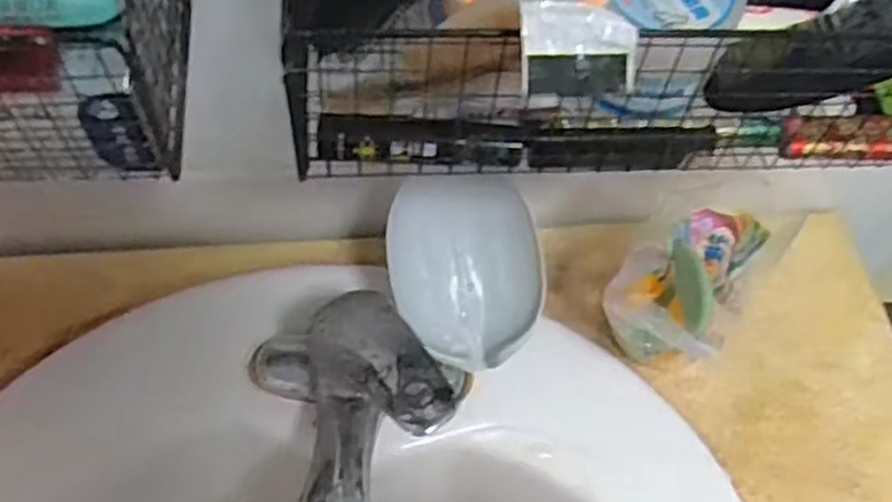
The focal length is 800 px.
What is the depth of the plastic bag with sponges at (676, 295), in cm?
48.9
